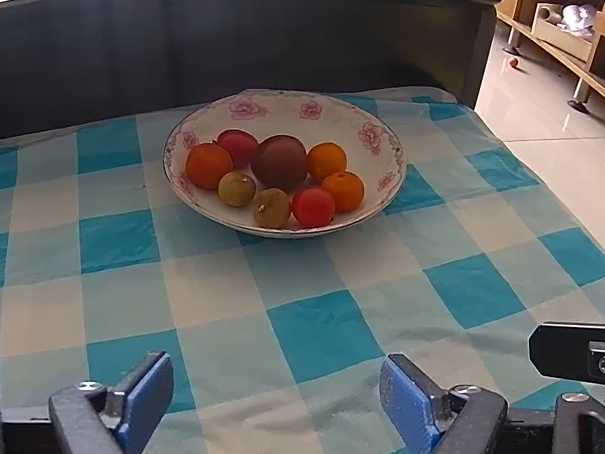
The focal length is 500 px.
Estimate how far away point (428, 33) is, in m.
0.46
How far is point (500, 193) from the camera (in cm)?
39.5
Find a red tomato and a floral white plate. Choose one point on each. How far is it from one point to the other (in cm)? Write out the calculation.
Red tomato: at (313, 206), depth: about 33.1 cm
Floral white plate: at (317, 118), depth: about 42.8 cm
Gap in the image plane: about 8.6 cm
Depth gap = 42.8 - 33.1 = 9.7 cm
Total distance = sqrt(gap in the image plane^2 + depth gap^2) = sqrt(8.6^2 + 9.7^2) = 13.0 cm
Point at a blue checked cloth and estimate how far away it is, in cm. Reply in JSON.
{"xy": [27, 266], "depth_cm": 31.8}
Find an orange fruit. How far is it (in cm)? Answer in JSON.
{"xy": [343, 184], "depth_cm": 34.7}
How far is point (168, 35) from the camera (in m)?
0.40
